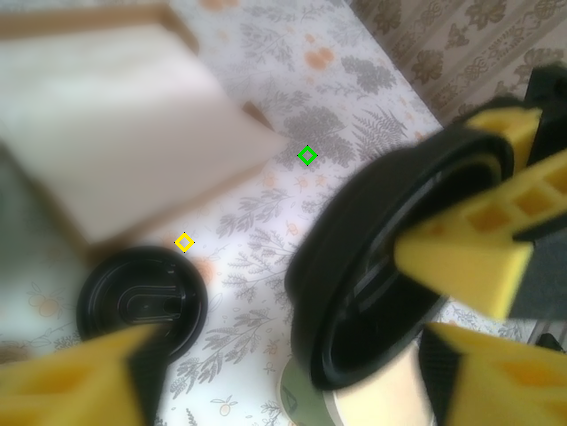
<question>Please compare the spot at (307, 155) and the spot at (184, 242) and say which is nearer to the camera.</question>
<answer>the spot at (184, 242)</answer>
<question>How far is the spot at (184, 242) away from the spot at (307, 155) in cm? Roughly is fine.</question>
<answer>around 21 cm</answer>
